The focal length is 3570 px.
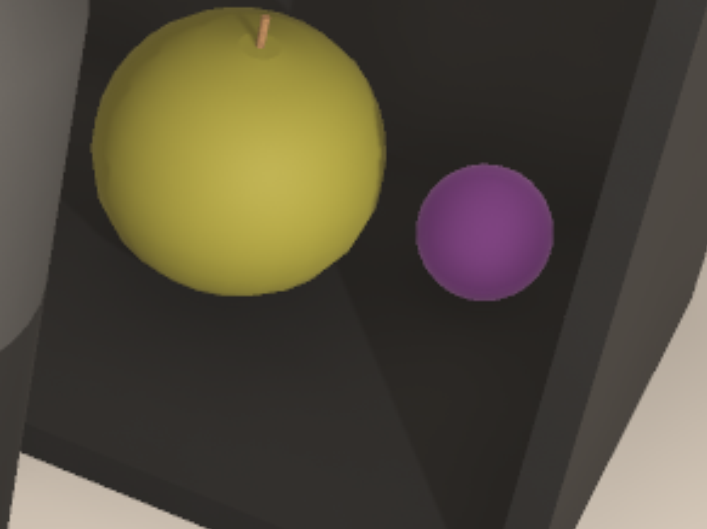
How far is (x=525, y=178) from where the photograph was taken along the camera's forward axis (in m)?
1.039

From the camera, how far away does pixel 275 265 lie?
3.266 ft

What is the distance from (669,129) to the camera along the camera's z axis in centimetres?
84.1

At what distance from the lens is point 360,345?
1.025 meters

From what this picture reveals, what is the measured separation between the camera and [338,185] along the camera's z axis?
39.01 inches
